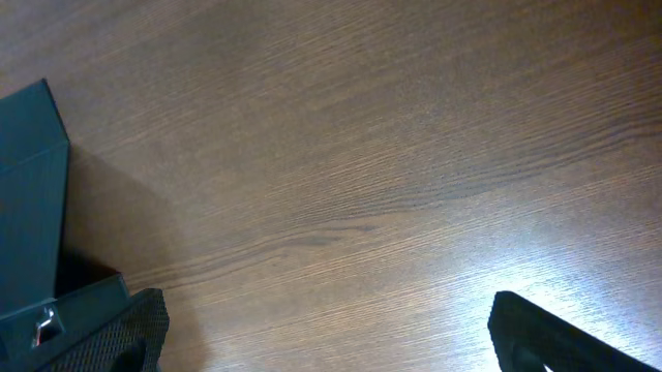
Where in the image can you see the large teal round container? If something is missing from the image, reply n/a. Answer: n/a
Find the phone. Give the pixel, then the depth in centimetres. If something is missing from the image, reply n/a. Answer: n/a
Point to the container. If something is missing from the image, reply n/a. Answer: (26, 207)
